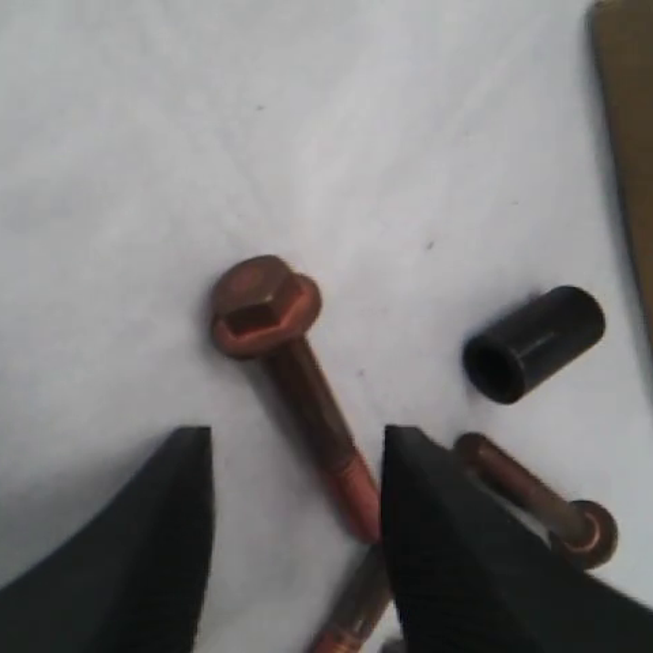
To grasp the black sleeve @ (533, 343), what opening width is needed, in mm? It's about 16 millimetres across.
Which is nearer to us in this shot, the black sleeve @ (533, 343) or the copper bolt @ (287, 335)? Pretty sure it's the copper bolt.
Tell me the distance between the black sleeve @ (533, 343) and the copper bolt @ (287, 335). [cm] Just about 6.6 centimetres.
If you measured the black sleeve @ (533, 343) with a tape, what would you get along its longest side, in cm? That's around 3.6 centimetres.
